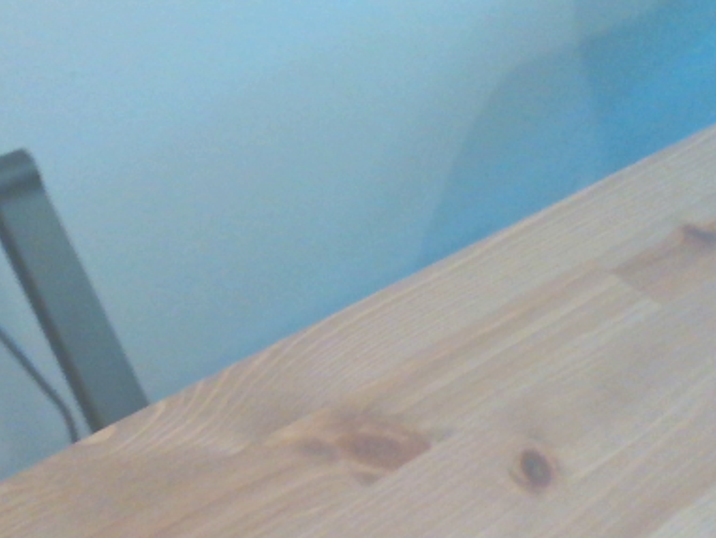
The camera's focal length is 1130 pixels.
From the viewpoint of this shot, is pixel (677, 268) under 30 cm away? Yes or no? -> no
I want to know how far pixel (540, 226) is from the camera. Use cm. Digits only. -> 61
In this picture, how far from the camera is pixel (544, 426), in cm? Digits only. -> 49
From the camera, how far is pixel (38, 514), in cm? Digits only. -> 43
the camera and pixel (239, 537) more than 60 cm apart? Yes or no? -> no
